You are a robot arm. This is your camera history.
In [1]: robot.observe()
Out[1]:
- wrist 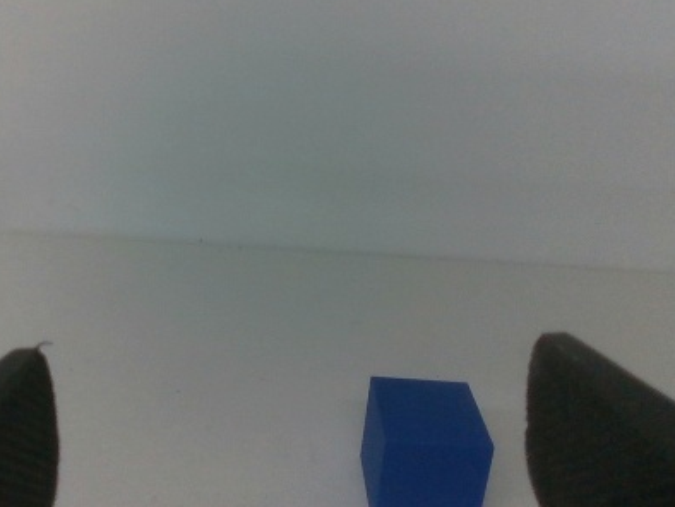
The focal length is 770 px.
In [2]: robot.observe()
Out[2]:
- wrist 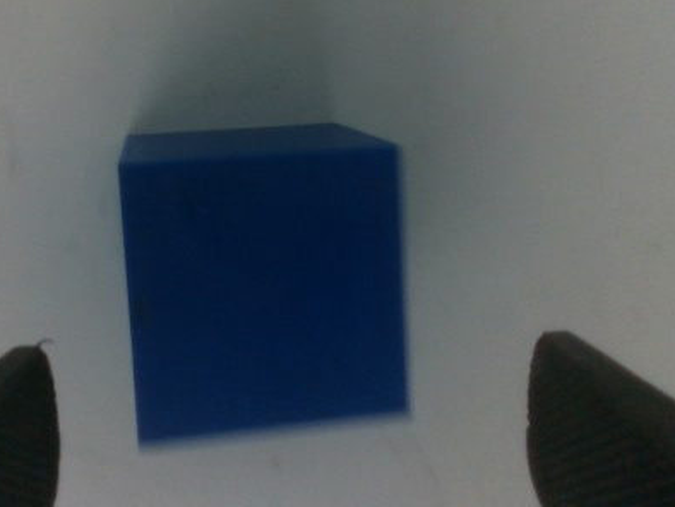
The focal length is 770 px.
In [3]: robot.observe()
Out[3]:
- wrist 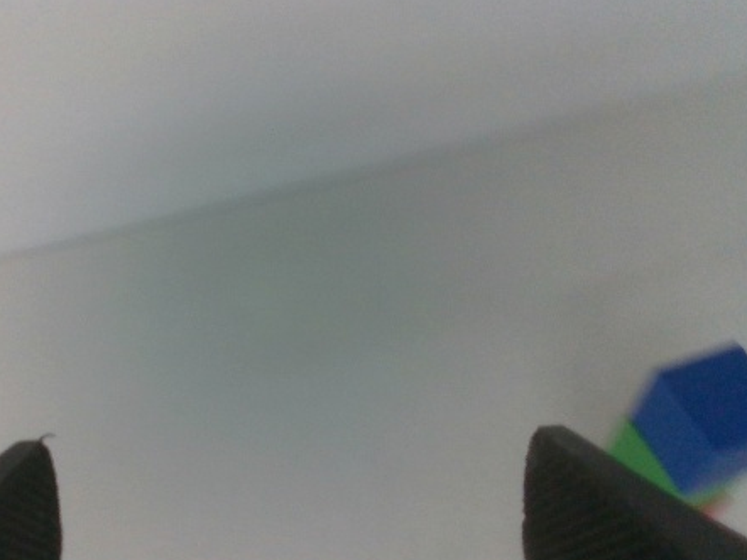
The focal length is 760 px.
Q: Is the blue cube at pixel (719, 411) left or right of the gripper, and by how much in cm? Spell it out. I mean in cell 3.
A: Right by twenty-two centimetres.
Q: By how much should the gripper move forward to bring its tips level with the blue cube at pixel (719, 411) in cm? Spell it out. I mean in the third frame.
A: Twenty-three centimetres.
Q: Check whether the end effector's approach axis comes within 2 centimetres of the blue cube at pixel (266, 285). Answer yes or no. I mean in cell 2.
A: Yes.
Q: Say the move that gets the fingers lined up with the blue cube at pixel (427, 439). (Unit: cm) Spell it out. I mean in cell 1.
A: Right by seven centimetres, then down by fifteen centimetres.
